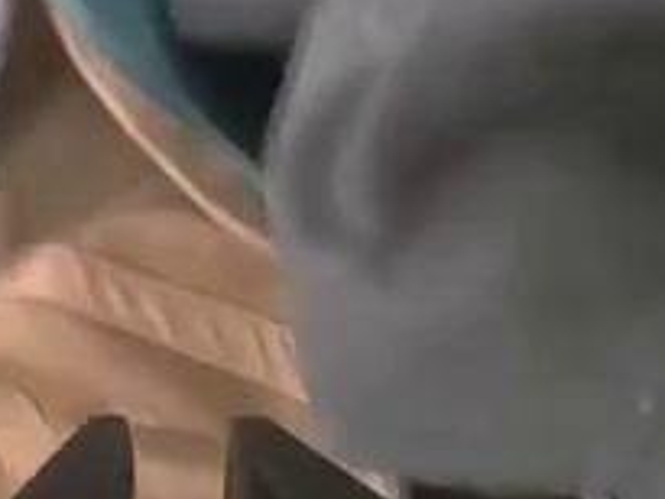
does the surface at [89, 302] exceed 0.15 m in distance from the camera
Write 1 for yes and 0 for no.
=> 1
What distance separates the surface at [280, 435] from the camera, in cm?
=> It's about 9.8 cm away.
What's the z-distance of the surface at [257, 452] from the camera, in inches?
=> Close to 3.7 in.
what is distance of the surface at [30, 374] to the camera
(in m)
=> It's about 0.242 m away.
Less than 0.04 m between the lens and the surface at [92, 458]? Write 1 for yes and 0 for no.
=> 0
